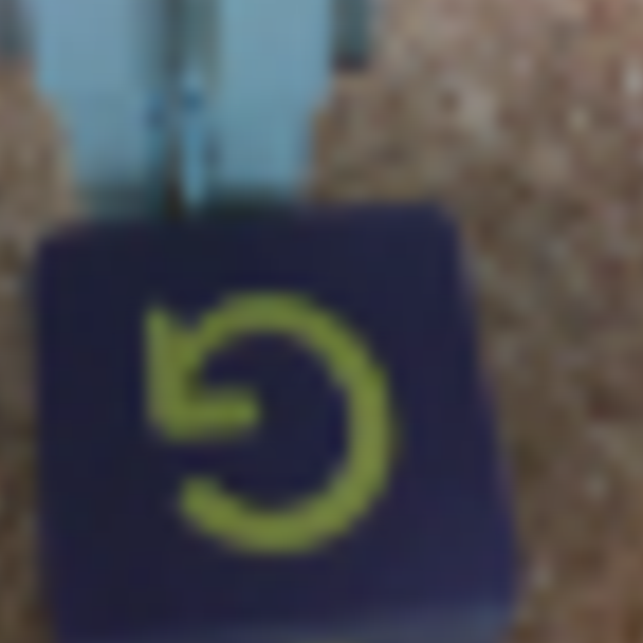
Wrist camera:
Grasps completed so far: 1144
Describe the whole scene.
A dark block marked with a curved arrow sits on a speckled brown surface. The light blue fingers of a gripper reach in from the top, right by the block's edge. The picture is quite blurry.
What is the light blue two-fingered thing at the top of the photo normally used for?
Gripping and picking up objects.
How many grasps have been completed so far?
1144 grasps.
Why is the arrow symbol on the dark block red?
It isn't red; it's yellow-green.
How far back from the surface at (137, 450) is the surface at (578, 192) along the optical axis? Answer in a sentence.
Seen from the camera, the surface at (578, 192) lies further off than the surface at (137, 450) by about 5.8 centimeters.
